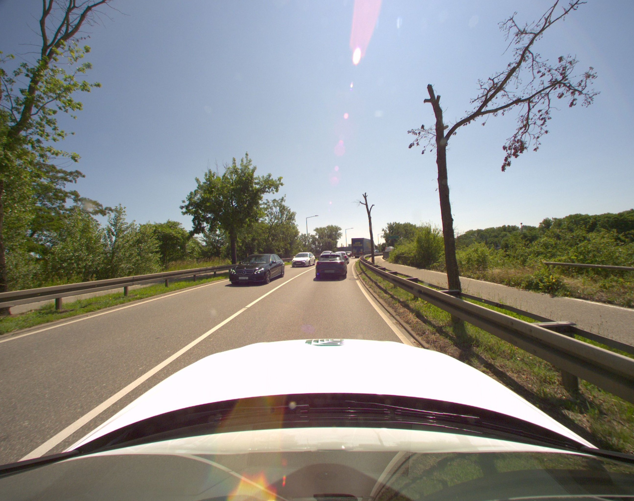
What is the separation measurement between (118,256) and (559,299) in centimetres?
2017

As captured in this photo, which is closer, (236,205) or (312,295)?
(312,295)

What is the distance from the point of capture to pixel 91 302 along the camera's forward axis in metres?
7.23

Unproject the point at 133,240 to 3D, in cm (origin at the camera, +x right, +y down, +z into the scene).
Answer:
(-1189, -55, 1503)

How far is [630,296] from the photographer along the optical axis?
4.65m

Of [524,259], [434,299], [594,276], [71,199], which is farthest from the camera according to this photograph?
[71,199]

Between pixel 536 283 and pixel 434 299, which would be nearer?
pixel 434 299

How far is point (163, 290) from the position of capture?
939cm

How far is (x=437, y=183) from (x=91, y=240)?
16679 millimetres

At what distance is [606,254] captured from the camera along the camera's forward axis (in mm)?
6866

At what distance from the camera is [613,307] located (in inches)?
184

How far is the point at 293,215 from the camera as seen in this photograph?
41145mm

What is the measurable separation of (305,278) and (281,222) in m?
28.5

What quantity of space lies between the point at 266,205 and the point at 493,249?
1200 inches

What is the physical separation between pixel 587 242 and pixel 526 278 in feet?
6.49

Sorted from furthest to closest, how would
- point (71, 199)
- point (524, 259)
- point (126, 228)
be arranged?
point (71, 199) → point (126, 228) → point (524, 259)

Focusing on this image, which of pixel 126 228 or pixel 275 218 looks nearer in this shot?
pixel 126 228

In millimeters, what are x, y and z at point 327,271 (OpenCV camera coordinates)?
(293, 1150, 12393)

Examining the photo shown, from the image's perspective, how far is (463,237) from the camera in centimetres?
2395

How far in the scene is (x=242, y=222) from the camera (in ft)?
57.6

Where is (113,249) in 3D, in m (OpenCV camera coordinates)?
(-12.78, 0.00, 14.58)

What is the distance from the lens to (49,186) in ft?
20.0

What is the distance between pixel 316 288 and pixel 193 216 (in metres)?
11.9
